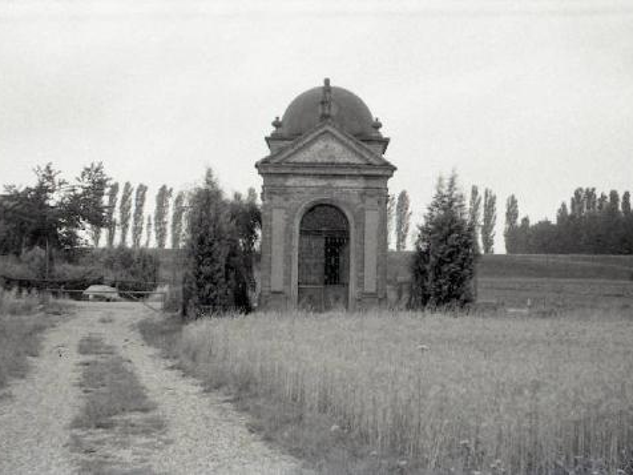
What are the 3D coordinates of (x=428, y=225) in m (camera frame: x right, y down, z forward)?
(4.29, -0.46, 26.24)

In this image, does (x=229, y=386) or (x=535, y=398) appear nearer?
(x=535, y=398)

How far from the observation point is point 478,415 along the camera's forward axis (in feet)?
25.6

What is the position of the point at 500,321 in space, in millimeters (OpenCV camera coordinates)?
(5218, 2375, 19525)

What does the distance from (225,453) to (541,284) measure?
50870mm

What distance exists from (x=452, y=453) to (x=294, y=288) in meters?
18.5

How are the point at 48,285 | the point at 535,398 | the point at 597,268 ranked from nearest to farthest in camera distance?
the point at 535,398, the point at 48,285, the point at 597,268

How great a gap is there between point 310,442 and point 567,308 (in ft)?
75.9

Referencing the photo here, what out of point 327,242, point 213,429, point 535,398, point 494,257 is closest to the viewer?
point 535,398

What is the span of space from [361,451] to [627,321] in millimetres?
15284

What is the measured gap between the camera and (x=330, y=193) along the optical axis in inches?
1026

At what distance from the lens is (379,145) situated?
29.2 metres

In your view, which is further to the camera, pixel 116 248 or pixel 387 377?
pixel 116 248

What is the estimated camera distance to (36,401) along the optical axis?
36.9 ft

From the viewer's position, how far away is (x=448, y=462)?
24.2ft

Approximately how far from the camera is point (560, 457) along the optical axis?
746cm

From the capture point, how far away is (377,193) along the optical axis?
26.1m

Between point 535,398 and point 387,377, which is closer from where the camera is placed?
point 535,398

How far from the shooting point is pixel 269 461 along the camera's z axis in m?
8.03

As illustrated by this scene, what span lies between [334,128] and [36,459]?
1980 cm

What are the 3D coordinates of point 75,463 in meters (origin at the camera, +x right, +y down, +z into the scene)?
(-2.74, 2.57, 7.70)

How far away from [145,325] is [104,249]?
33.5 metres

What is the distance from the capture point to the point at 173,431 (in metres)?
9.36
